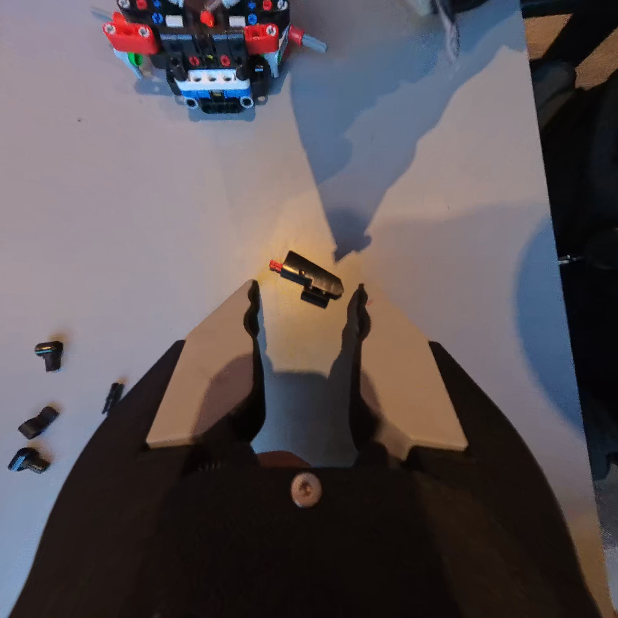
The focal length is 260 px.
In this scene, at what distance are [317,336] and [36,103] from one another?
0.703ft

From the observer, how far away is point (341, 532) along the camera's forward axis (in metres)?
0.045

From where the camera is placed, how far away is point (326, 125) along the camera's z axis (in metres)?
0.165

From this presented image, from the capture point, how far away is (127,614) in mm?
37

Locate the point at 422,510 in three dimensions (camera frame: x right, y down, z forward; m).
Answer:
(0.021, 0.037, 0.047)

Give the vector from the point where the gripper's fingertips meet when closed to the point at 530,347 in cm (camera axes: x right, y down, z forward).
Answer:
(14.0, 3.9, 1.1)

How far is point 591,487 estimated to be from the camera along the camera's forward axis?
0.158 meters

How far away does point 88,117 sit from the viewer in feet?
0.506

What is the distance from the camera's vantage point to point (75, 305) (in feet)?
0.479

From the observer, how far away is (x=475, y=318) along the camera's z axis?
162 mm

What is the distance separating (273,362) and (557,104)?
0.398m

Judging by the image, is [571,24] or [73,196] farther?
[571,24]

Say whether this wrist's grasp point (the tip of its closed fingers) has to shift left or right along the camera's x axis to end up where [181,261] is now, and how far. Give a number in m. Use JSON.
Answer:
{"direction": "left", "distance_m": 0.075}

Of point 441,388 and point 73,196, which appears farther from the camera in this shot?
point 73,196

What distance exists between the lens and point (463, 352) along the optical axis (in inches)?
6.30

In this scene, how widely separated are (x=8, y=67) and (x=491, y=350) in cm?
33.5

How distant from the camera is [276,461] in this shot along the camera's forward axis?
0.145 meters

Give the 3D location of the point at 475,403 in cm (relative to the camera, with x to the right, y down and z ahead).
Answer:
(4.6, 2.6, 7.1)

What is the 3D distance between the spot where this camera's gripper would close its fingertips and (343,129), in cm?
10.3

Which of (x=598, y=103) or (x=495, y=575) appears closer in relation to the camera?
(x=495, y=575)

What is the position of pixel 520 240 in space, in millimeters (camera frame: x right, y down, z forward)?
(137, -45, 168)

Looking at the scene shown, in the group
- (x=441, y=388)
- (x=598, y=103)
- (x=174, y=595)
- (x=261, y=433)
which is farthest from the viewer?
(x=598, y=103)

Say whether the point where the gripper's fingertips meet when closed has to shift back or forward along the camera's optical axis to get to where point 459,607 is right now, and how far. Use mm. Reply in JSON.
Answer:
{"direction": "back", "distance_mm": 115}

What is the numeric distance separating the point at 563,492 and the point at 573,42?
47.3cm

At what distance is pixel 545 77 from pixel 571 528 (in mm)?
403

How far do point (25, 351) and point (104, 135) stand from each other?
13.2 cm

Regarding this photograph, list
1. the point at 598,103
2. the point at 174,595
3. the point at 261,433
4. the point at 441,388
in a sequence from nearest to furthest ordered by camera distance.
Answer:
the point at 174,595, the point at 441,388, the point at 261,433, the point at 598,103
